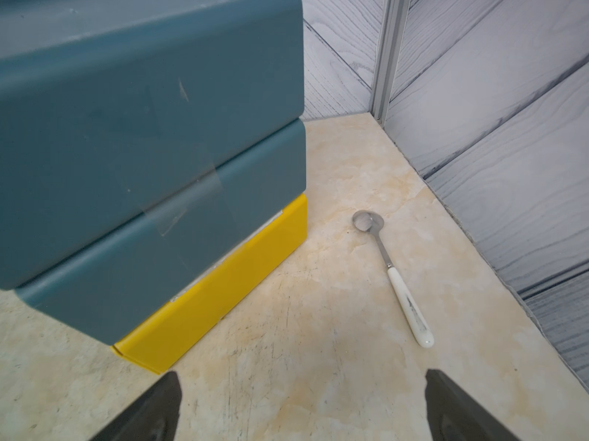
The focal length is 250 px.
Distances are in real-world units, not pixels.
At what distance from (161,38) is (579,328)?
42.8cm

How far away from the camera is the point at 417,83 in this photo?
43.5cm

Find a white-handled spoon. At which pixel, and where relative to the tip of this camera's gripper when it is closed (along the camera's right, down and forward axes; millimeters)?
(393,274), offset (101, 3, 175)

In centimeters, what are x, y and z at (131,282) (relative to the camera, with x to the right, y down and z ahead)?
(-9.5, 3.5, 15.0)

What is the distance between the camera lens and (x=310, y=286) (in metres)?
0.28

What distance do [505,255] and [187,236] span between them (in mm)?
391

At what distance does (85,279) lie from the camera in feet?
0.42

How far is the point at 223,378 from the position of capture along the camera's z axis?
0.22 meters

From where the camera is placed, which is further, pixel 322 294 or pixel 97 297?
pixel 322 294

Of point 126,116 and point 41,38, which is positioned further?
point 126,116

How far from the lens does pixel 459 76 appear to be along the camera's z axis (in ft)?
1.15

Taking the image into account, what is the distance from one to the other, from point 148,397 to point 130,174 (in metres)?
0.09

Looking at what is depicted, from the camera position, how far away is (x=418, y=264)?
0.28m

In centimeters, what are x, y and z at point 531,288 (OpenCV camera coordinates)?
(29.9, 8.0, 29.3)

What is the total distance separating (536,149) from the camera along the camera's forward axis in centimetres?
27.0

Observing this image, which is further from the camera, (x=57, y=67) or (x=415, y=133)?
(x=415, y=133)

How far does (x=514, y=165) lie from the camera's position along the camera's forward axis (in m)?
0.29

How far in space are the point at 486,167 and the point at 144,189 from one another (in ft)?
1.32
